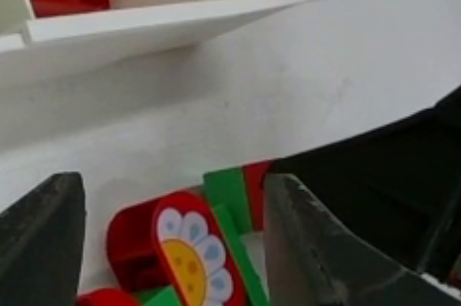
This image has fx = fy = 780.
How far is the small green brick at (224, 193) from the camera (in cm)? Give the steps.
True span ≈ 2.8 cm
Endpoints: (220, 169), (232, 228)
Span in pixels = sqrt((232 - 220)^2 + (228 - 169)^2) = 60 px
Depth = focal length * true span / span in pixels = 780 * 2.8 / 60 = 36.4 cm
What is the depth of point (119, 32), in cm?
25.2
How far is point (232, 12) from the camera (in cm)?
28.7
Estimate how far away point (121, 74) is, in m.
0.368
